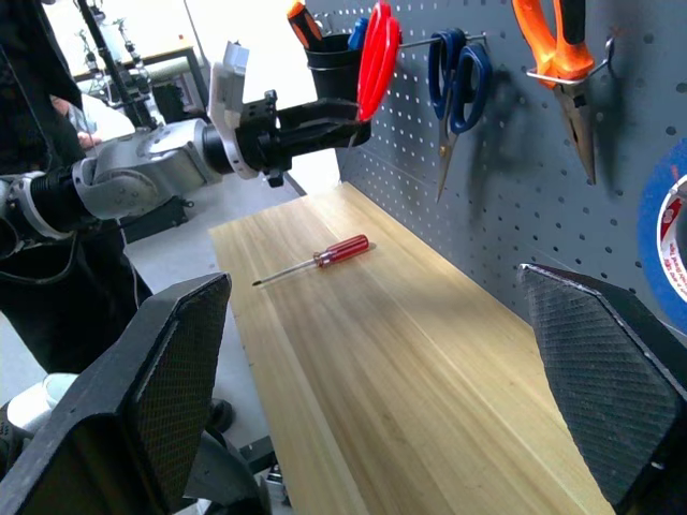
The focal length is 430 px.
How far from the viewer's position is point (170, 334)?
2.71 inches

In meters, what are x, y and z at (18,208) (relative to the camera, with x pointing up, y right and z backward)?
(0.044, -0.294, -0.380)

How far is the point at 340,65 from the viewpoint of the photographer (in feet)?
1.49

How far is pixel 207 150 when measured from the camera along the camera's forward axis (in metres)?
0.38

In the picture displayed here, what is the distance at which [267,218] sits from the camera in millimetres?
788

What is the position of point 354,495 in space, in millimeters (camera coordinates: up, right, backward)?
(-193, 11, -339)

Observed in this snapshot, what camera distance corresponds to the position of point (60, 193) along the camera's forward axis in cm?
38.0

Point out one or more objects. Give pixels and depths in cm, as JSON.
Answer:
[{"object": "red-handled screwdriver", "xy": [316, 259], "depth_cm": 61.7}]

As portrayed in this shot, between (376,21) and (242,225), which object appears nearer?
(376,21)

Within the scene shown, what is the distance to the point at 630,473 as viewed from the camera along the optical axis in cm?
6.6

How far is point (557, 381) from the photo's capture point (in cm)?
8.8

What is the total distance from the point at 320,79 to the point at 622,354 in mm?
464

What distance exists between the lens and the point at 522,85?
13.12 inches

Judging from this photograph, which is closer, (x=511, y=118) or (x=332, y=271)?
(x=511, y=118)

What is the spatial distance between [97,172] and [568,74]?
0.37 m

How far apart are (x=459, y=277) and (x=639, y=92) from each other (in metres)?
0.31

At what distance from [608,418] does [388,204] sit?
2.071ft

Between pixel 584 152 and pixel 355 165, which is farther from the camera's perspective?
pixel 355 165
